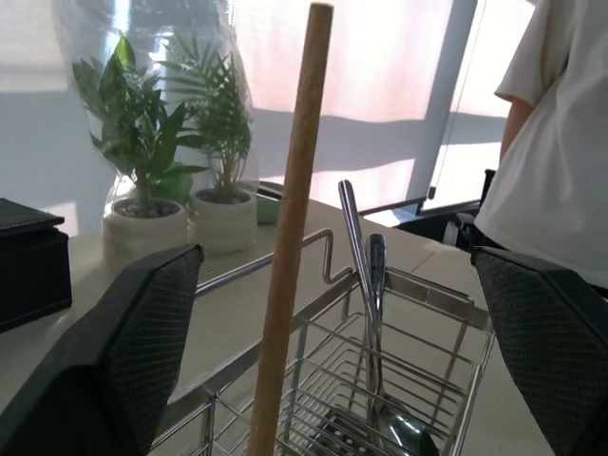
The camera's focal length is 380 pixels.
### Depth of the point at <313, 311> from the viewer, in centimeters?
Approximately 18.7 cm.

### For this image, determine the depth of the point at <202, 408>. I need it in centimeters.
The depth is 13.2 cm.

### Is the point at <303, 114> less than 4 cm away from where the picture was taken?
No

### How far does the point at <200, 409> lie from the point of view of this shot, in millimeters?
Estimated at 131 mm.

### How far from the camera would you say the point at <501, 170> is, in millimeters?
Its depth is about 844 mm.

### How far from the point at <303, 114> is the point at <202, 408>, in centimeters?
Looks like 10.8 cm.

